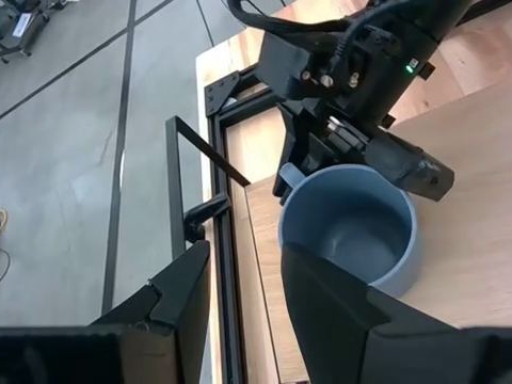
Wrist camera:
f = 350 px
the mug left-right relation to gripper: right
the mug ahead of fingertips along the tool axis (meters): 0.167
